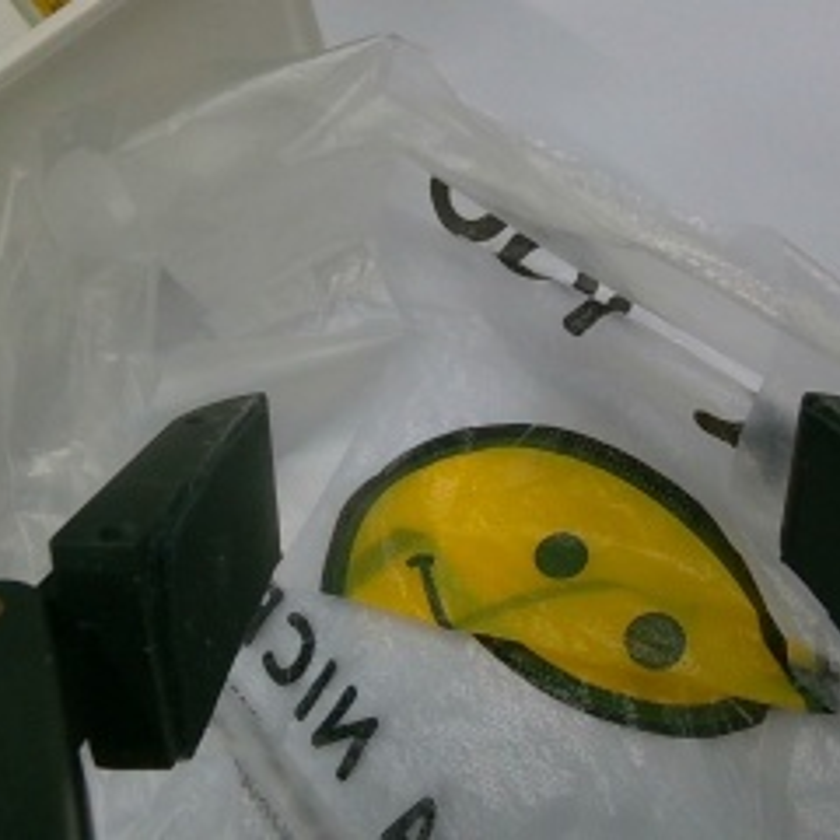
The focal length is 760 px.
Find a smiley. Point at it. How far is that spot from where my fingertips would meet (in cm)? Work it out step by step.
Where the fingertips would meet: at (548, 463), depth ≈ 11.2 cm
Smiley: at (561, 593), depth ≈ 16.6 cm
Forward = object depth − fingertip depth = 16.6 − 11.2 = 5.4 cm
Right of the fingertips ≈ 0.7 cm
Down from the fingertips ≈ 3.1 cm
Straight-line distance = √(forward² + right² + down²) = √(5.4² + 0.7² + 3.1²) = 6.3 cm
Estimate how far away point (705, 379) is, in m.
0.165
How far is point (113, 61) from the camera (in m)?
0.165
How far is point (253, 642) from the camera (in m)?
0.175
